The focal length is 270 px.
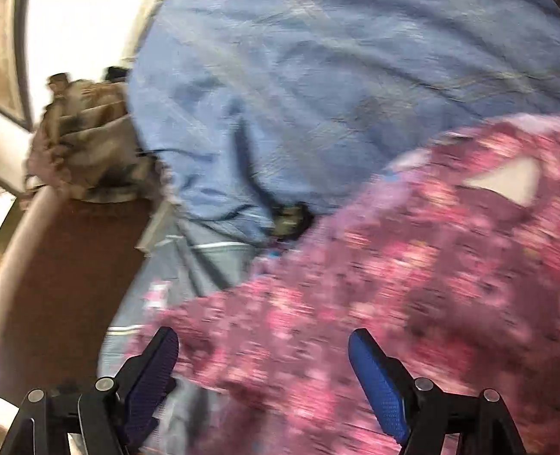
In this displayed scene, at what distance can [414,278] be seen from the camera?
19.4 centimetres

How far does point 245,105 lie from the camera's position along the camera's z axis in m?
0.33

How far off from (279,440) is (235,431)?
0.08m

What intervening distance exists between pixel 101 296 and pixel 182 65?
523 mm

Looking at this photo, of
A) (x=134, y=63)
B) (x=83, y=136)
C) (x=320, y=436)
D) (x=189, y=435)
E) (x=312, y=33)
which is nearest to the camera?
(x=320, y=436)

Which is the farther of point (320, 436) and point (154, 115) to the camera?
point (154, 115)

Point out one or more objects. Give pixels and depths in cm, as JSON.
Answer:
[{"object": "garment", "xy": [406, 308], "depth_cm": 18.5}]

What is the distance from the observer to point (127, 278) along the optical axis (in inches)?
21.88

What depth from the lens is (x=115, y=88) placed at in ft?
1.80

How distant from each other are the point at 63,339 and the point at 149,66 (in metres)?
0.62

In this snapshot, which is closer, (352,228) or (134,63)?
(352,228)

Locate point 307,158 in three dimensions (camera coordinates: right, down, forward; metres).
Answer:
(0.036, -0.089, 0.332)

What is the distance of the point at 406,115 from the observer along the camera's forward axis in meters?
0.23

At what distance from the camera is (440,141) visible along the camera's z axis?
8.80 inches

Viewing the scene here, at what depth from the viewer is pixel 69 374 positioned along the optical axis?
402mm

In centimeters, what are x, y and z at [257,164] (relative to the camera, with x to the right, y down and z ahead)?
(-3.2, -9.4, 38.3)

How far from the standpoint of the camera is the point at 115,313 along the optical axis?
51.4 centimetres

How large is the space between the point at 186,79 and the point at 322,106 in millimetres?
228
